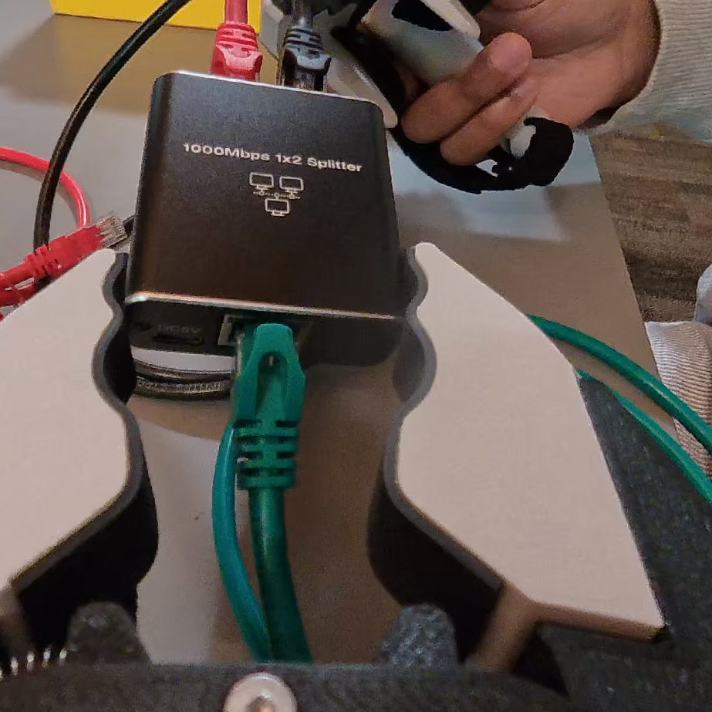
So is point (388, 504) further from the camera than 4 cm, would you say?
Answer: Yep.
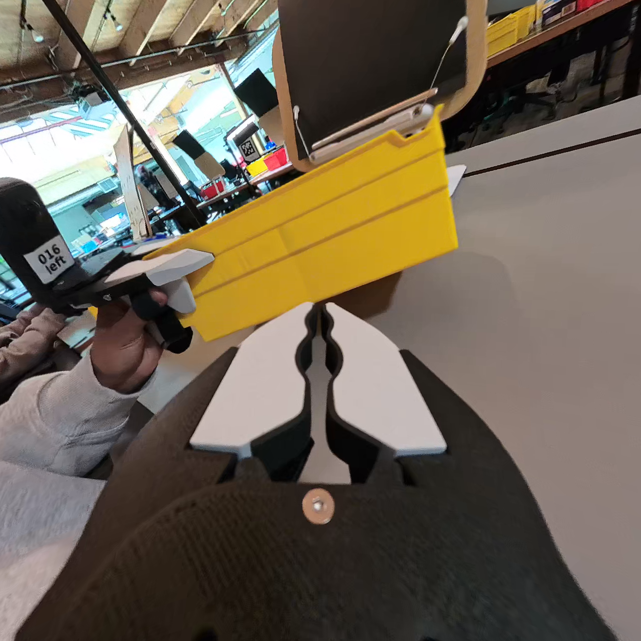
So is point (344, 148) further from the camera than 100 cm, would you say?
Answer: Nope.
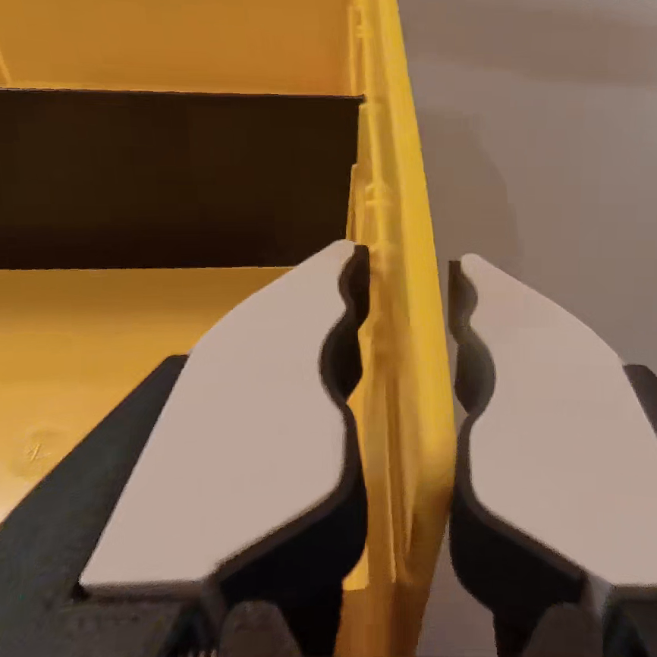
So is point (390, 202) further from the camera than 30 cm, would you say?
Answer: Nope.
